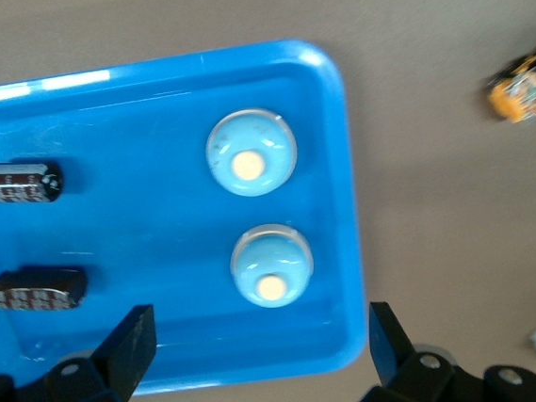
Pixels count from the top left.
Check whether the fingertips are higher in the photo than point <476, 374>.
yes
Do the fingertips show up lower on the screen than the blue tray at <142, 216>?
yes
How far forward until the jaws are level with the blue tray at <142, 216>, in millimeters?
132 mm
